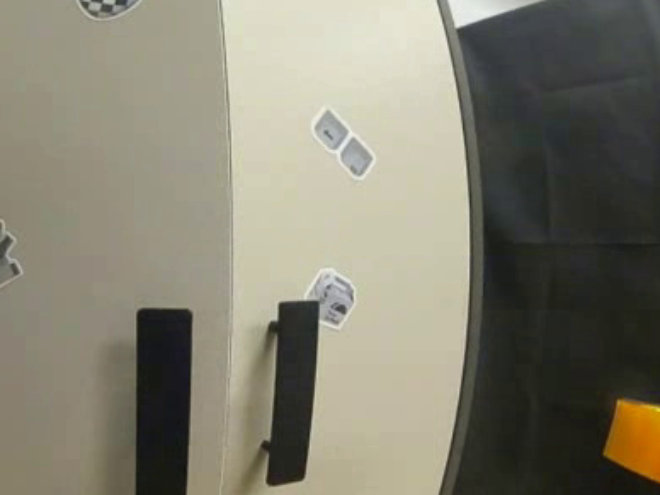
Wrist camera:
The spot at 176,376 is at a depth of 30.5 centimetres.
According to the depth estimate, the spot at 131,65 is 31.3 centimetres from the camera.
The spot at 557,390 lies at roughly 113.0 centimetres from the camera.
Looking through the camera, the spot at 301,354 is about 36.7 centimetres away.
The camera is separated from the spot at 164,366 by 30.3 centimetres.
